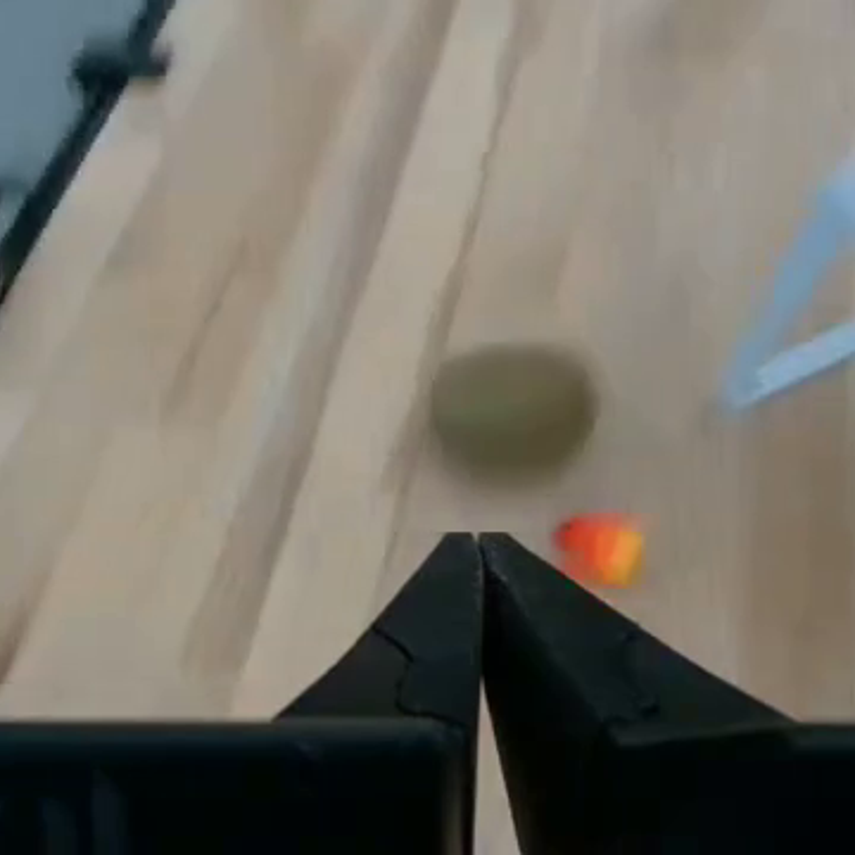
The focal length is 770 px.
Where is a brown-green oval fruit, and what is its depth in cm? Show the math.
Pixel: (514, 390)
Edge pixels: (433, 409), (594, 409)
Size in the image = 594 − 433 = 161 px
Physical size ≈ 6.5 cm
Distance from the camera = focal length × physical size / size in the image = 770 × 6.5 / 161 = 31.1 cm
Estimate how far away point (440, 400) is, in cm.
31.5
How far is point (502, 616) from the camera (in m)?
0.082
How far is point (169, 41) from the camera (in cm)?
48.2
